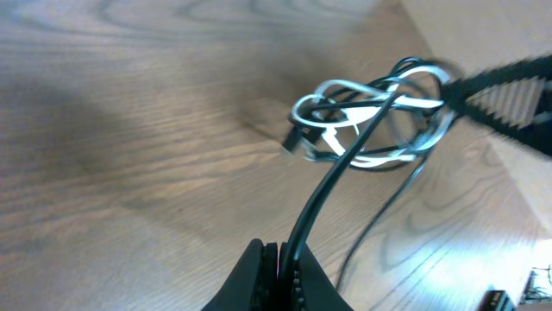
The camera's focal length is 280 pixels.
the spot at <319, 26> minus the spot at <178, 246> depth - 27.5 centimetres
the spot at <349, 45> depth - 59.0 centimetres
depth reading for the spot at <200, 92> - 36.8 centimetres
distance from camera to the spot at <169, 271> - 27.5 centimetres
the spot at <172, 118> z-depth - 33.5 centimetres
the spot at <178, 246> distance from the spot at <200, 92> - 19.4 centimetres
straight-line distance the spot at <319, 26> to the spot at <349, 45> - 7.9 centimetres
